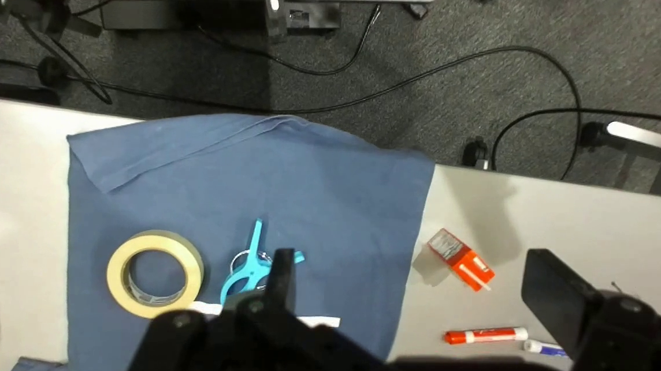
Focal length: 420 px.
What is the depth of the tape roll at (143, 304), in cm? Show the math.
True span ~ 12.2 cm
Opposite edges: (108, 286), (201, 259)
Span in the image = sqrt((201 - 108)**2 + (286 - 259)**2) = 97 px
Distance from the camera = focal length * true span / span in the image = 420 * 12.2 / 97 = 52.8 cm
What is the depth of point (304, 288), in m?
0.586
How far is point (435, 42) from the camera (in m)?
1.215
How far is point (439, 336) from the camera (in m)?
0.624
